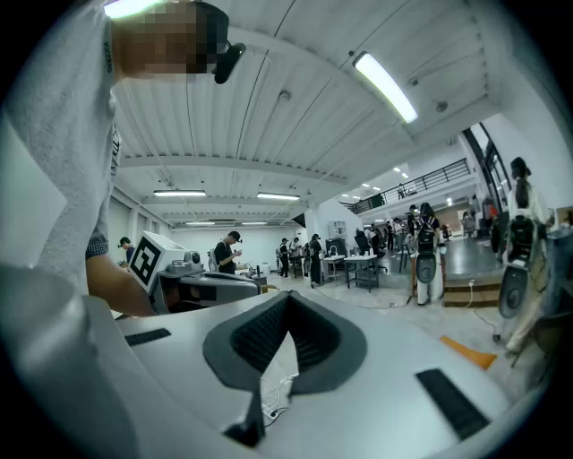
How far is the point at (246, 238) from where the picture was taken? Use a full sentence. Along the camera's viewing axis, the point at (246, 238) is 5.11 metres out.
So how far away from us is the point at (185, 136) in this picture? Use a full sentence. From the lens, the point at (185, 136) is about 1.43 metres away.
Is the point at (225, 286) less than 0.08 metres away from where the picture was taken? no
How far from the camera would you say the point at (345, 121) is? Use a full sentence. In this image, the depth of the point at (345, 121) is roughly 1.54 metres.
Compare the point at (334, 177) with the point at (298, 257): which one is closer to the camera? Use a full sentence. Checking the point at (334, 177) against the point at (298, 257), the one with less depth is the point at (334, 177).
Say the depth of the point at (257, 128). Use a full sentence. The point at (257, 128) lies at roughly 1.59 metres from the camera.
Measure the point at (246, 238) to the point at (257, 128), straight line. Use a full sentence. The real-world distance between the point at (246, 238) and the point at (257, 128) is approximately 4.10 metres.
